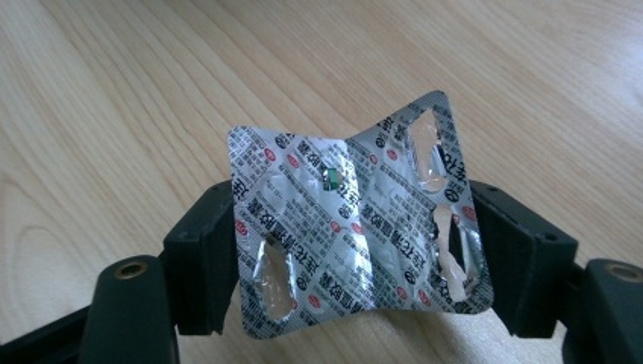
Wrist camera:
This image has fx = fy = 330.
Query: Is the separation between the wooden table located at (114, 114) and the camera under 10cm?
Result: no
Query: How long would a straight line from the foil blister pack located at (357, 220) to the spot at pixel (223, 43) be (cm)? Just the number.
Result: 12.2
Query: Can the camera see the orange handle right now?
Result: no
